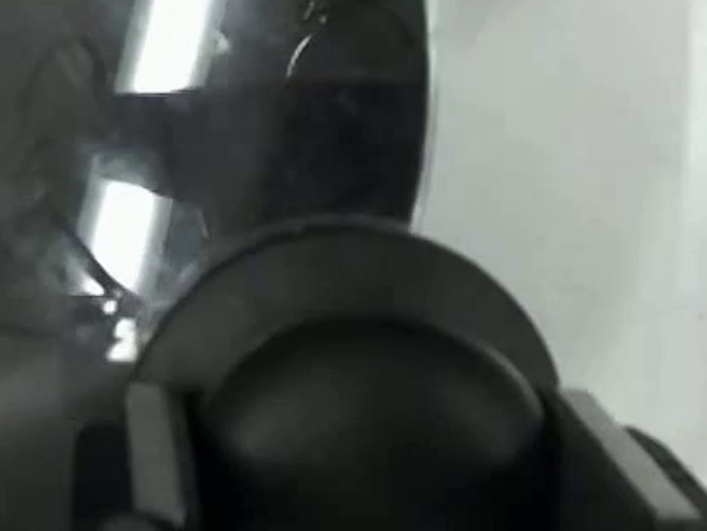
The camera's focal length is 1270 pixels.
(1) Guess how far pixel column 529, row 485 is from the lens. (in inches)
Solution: around 6.2 inches
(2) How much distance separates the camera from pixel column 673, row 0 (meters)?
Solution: around 0.342 meters
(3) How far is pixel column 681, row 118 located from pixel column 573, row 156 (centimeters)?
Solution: around 2.9 centimeters
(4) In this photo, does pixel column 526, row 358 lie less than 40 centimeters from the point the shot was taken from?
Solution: yes
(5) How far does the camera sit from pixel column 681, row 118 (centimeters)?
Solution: around 34.8 centimeters
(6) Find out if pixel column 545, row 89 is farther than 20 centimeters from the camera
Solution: yes
